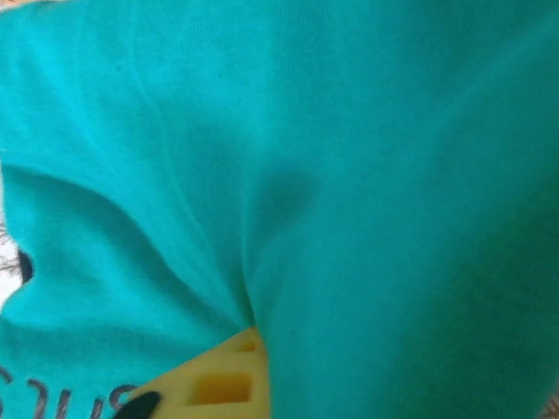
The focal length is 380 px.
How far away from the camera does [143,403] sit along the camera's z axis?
61mm

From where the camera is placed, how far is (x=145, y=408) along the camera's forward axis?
60mm

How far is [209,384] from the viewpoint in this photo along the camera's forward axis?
69 mm

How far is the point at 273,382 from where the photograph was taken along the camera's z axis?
0.065m

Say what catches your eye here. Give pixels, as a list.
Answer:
- teal-green t-shirt [368,146]

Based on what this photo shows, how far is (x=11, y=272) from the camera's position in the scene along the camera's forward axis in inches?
6.97
